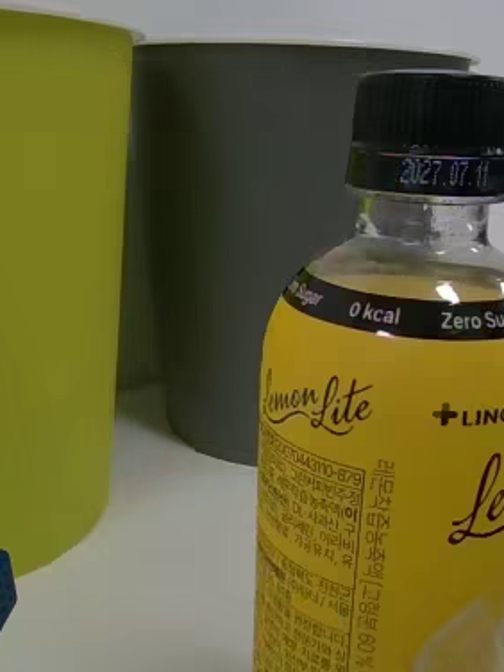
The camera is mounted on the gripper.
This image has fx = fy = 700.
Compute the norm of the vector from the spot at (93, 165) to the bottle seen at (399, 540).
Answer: about 0.208 metres
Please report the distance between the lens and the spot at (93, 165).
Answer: about 0.284 metres
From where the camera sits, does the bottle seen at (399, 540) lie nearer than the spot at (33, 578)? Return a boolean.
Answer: true
